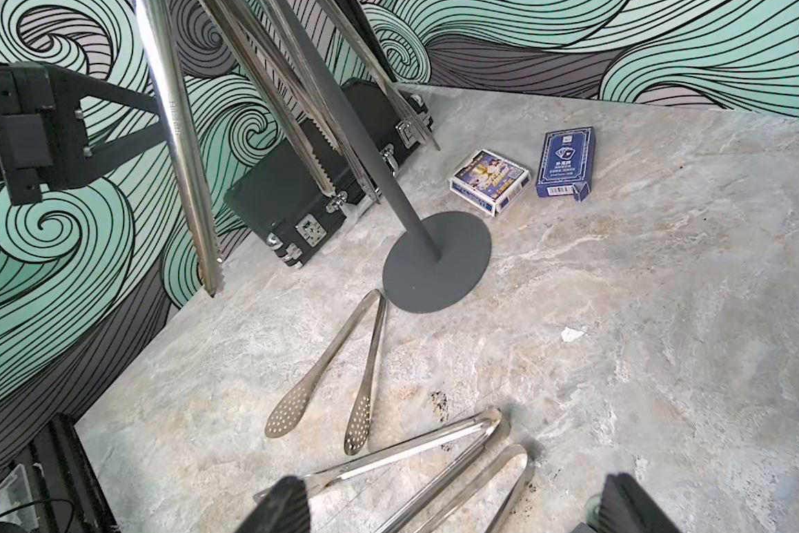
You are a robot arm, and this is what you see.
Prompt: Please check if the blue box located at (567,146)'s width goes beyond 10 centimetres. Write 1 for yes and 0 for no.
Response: 0

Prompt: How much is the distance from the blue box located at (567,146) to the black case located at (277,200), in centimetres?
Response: 41.3

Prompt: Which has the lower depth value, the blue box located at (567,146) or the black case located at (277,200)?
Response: blue box

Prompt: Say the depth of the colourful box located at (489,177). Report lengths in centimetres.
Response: 60.5

